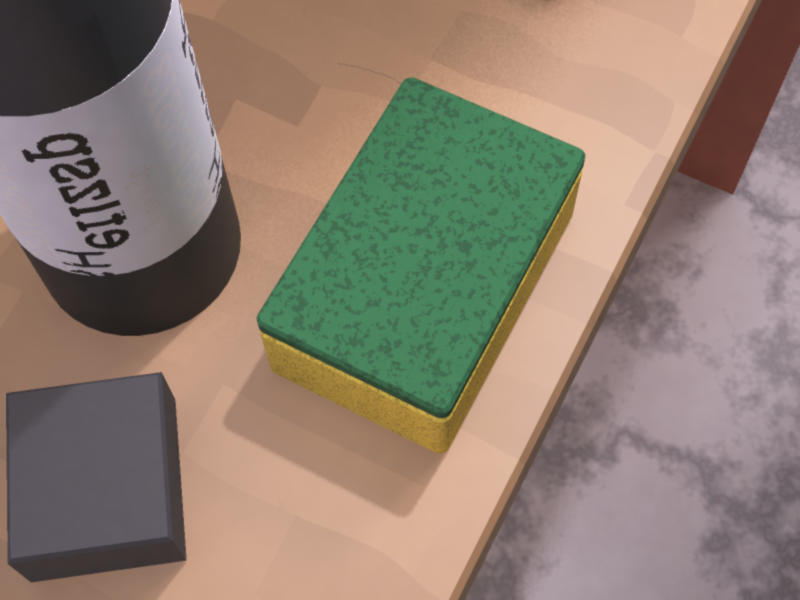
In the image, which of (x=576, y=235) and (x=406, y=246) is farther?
(x=576, y=235)

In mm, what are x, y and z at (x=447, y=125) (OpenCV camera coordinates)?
(13, -49, 356)

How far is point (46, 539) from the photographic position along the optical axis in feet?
1.05

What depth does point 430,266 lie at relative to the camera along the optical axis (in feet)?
1.11

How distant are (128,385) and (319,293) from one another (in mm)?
56

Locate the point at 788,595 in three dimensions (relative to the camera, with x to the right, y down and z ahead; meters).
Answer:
(0.363, 0.276, 1.197)

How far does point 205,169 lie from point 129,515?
0.09m

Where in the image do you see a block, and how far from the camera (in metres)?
[93, 478], 0.327 metres

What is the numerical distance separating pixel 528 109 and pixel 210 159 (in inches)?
4.57

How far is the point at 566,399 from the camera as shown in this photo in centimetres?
128.3

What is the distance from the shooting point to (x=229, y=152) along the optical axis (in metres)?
0.39

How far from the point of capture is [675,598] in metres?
1.20

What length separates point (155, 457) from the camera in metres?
0.33

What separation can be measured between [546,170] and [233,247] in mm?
93

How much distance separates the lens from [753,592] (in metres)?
1.20

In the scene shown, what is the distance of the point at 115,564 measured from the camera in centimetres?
33.4

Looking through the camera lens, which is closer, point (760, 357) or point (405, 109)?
point (405, 109)

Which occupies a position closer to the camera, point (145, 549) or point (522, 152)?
point (145, 549)
